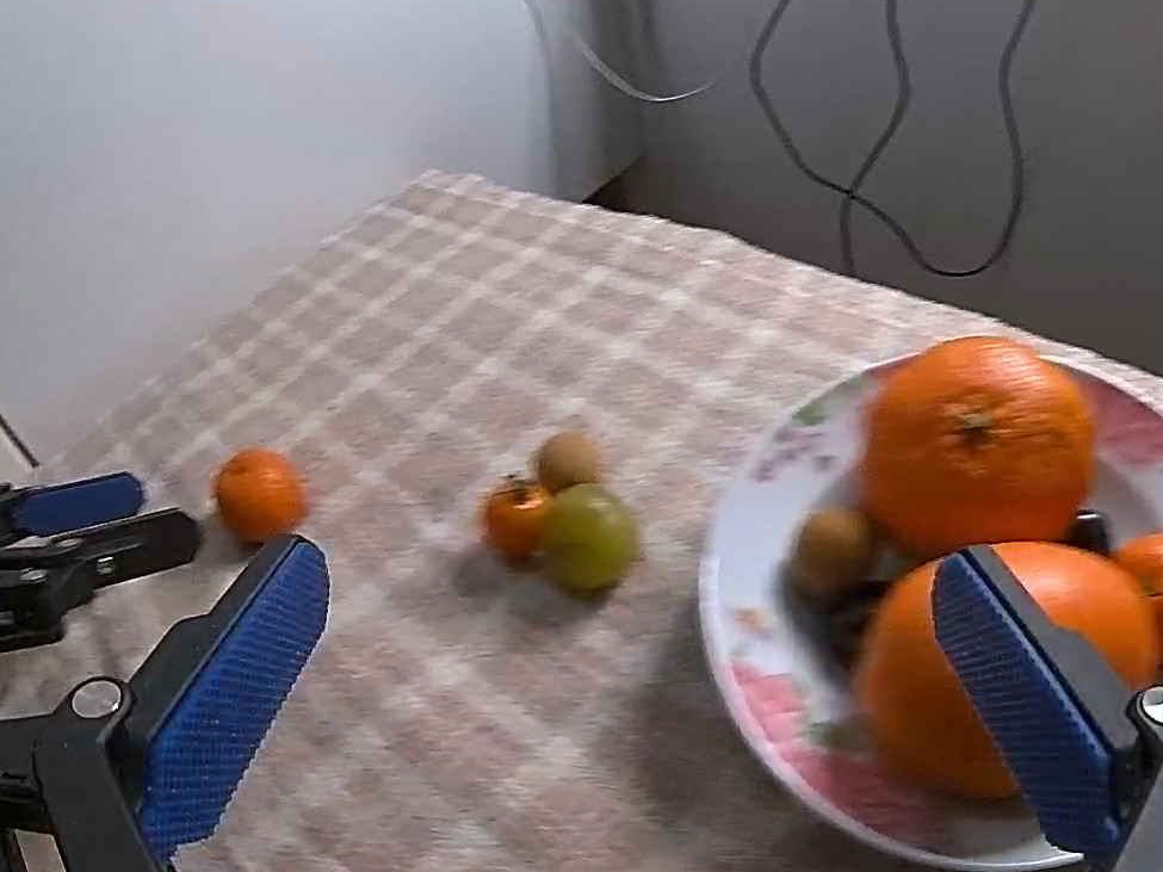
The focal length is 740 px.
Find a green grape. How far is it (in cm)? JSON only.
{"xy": [591, 544], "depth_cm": 22.8}
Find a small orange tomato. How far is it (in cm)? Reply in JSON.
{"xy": [517, 507], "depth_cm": 24.4}
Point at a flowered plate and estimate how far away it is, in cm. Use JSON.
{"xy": [783, 690], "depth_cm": 17.7}
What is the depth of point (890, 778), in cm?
15.2
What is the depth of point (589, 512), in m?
0.23
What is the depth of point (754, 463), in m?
0.23
